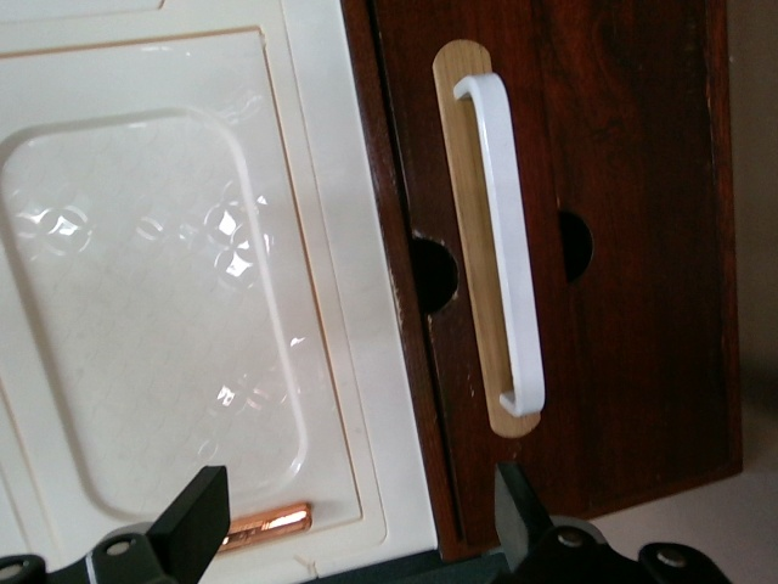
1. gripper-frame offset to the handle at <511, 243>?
Go 6.7 cm to the right, 6.8 cm up and 6.4 cm forward.
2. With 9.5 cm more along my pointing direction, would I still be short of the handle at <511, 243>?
No.
